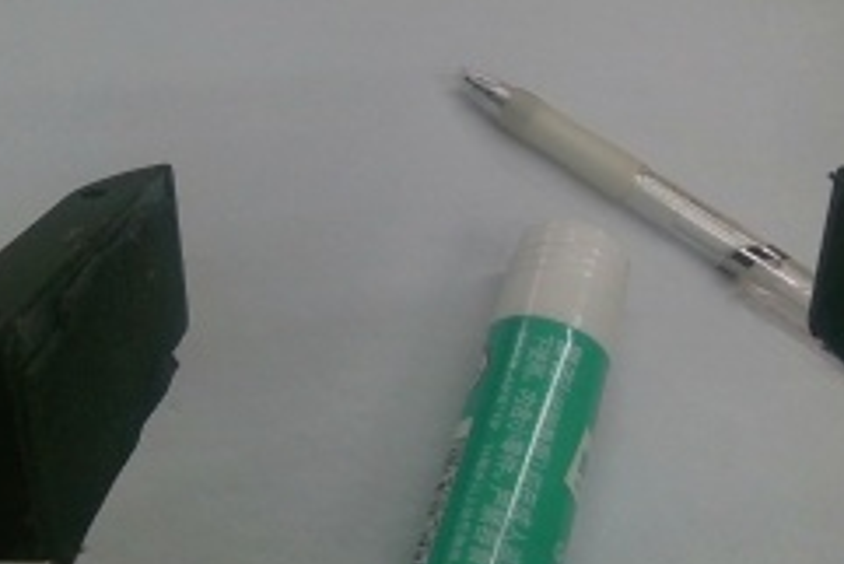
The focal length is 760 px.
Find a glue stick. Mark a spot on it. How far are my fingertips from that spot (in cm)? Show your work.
Where the fingertips would meet: at (489, 235), depth ≈ 11.2 cm
Glue stick: at (527, 439), depth ≈ 13.2 cm
Forward = object depth - fingertip depth = 13.2 - 11.2 = 2.0 cm
Right of the fingertips ≈ 0.9 cm
Down from the fingertips ≈ 3.7 cm
Distance = √(forward² + right² + down²) = √(2.0² + 0.9² + 3.7²) = 4.3 cm
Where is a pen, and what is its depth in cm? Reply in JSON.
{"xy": [632, 187], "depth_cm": 19.3}
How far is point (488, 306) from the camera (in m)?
0.17
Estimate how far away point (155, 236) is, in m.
0.09
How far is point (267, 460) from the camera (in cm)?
14.4
